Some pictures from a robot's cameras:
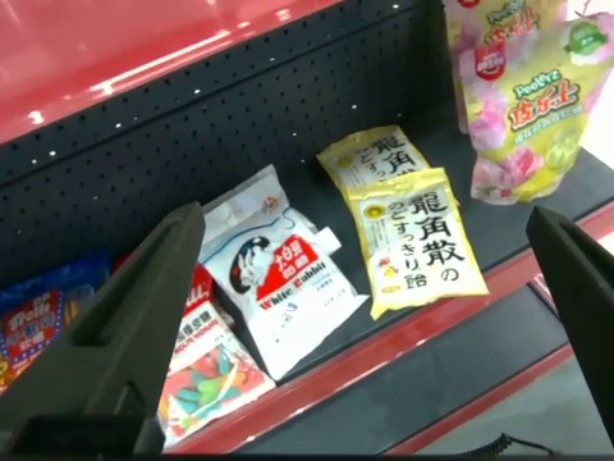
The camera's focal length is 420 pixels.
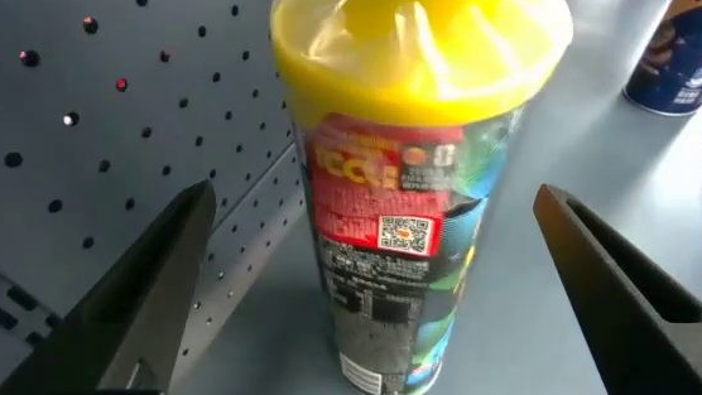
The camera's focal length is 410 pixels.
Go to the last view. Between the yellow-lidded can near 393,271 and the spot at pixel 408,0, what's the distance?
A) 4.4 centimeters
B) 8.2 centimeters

B

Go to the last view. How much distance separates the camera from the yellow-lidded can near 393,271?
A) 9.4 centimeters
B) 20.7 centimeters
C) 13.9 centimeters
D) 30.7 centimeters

C

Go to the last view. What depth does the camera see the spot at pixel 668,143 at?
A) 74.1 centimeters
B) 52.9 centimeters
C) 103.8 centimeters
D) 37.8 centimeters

D

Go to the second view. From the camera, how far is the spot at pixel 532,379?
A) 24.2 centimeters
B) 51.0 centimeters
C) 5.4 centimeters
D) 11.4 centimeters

A

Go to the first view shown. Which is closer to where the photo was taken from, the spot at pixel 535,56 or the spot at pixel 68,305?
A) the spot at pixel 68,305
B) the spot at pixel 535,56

B

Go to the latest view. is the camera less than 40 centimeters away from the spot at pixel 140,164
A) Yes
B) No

A

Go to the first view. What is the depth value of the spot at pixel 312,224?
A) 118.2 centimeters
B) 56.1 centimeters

B

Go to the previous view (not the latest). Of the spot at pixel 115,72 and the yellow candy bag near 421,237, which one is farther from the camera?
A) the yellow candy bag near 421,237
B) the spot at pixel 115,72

A

